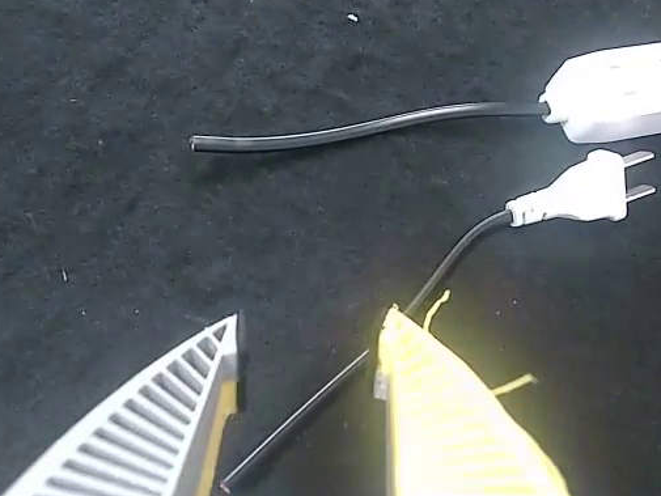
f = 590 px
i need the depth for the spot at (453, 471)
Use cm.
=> 8.7 cm.
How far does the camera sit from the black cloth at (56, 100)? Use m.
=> 0.187 m.
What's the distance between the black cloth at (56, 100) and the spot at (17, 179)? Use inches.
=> 1.2 in.
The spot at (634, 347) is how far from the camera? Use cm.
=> 19.3 cm.
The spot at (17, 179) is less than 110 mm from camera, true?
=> No.
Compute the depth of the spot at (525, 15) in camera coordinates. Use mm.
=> 246 mm.
